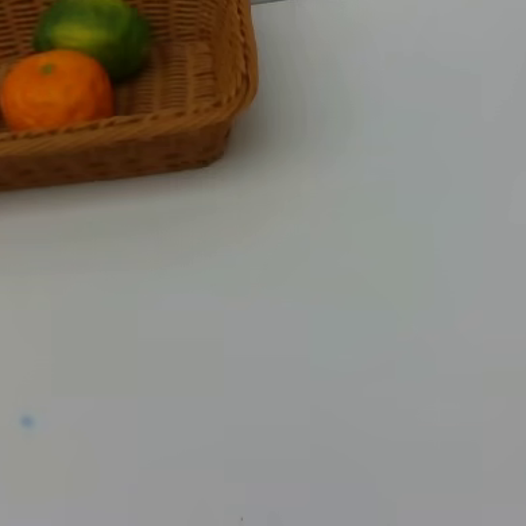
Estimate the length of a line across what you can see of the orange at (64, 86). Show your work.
Physical span ≈ 7.2 cm
Edges: (0, 100), (109, 77)
Span in pixels = √((109 - 0)² + (100 - 77)²) = 111 px
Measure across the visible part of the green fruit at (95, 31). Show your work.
Physical span ≈ 7.7 cm
Edges: (46, 12), (149, 52)
Span in pixels = √((149 - 46)² + (52 - 12)²) = 110 px
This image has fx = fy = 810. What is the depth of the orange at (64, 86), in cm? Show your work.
Depth = focal length × physical span / span in pixels = 810 × 7.2 / 111 = 52.5 cm
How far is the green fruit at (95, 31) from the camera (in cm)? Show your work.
Depth = focal length × physical span / span in pixels = 810 × 7.7 / 110 = 56.7 cm
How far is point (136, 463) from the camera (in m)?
0.41
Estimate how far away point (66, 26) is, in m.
0.57
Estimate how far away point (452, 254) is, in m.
0.47
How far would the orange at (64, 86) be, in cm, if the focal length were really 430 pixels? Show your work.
Depth = focal length × physical span / span in pixels = 430 × 7.2 / 111 = 27.9 cm
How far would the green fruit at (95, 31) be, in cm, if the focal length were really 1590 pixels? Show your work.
Depth = focal length × physical span / span in pixels = 1590 × 7.7 / 110 = 111.3 cm
